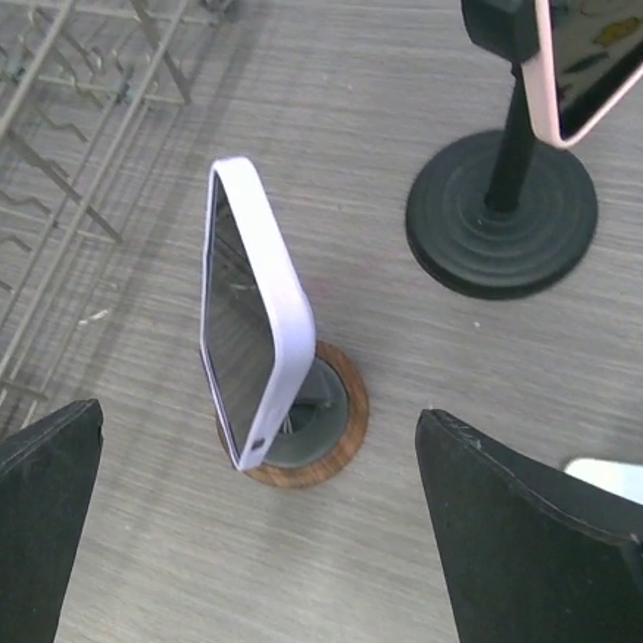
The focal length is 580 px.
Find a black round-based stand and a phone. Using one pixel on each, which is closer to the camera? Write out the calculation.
Black round-based stand: pixel (502, 212), depth ≈ 33.8 cm
Phone: pixel (256, 317), depth ≈ 17.5 cm
Depths: 17.5 < 33.8
Closer to the camera: phone
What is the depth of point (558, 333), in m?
0.330
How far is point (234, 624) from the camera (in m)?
0.324
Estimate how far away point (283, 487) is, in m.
0.340
